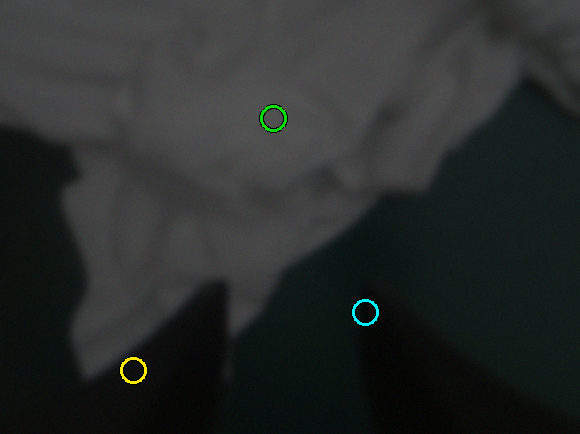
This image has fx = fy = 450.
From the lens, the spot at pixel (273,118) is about 30.3 centimeters away.
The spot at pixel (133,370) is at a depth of 7.6 centimeters.
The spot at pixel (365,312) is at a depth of 11.3 centimeters.
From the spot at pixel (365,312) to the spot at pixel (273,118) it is 20.8 centimeters.
